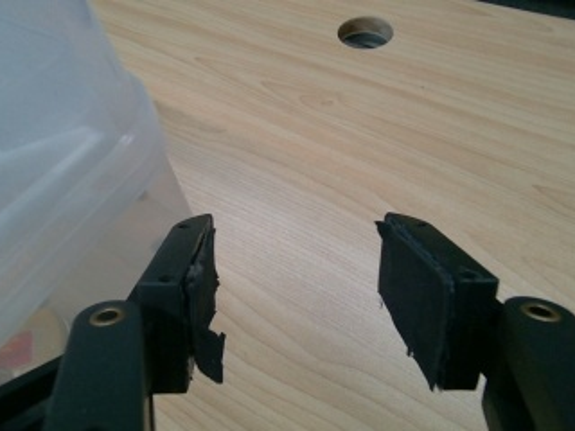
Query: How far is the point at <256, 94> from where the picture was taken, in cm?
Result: The camera is 32.8 cm from the point at <256, 94>.
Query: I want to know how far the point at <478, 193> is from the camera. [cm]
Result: Estimated at 26.3 cm.
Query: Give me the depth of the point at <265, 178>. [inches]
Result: Somewhere near 11.0 in.
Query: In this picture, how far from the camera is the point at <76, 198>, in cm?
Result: Around 14.4 cm.
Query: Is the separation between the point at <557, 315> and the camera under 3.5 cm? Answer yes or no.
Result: No
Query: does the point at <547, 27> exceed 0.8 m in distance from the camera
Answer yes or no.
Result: No
